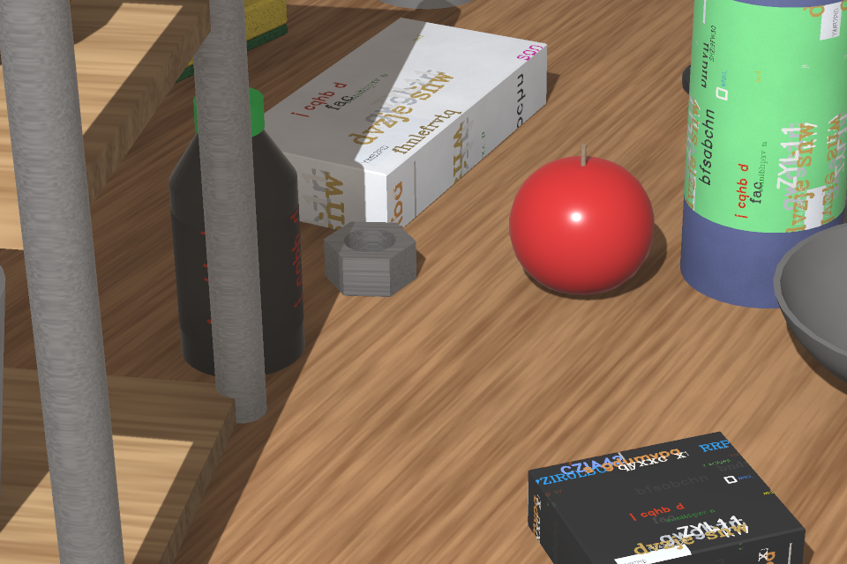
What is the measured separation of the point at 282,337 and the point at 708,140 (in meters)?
0.214

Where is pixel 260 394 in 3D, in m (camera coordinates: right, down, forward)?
(-0.070, 0.048, 0.889)

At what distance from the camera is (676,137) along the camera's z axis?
114.3 centimetres

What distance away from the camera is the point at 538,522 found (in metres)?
0.807

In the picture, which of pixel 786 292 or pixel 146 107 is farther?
pixel 786 292

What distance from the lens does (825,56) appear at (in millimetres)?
916

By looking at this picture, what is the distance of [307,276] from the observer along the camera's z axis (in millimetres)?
1007

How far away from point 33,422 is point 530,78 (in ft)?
1.320

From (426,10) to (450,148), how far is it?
260 millimetres

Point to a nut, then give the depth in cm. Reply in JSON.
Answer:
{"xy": [370, 258], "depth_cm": 97.8}

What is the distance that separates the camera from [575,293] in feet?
3.193

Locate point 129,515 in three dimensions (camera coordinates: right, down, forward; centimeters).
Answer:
(-11.5, 9.1, 80.9)

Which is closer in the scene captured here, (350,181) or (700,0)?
(700,0)

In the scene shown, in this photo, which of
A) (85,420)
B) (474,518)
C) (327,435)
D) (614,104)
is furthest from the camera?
(614,104)

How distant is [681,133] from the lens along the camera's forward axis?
1.148 metres

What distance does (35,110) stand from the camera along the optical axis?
60.8 cm

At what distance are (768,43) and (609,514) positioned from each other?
0.246 metres

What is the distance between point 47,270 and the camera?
24.95 inches
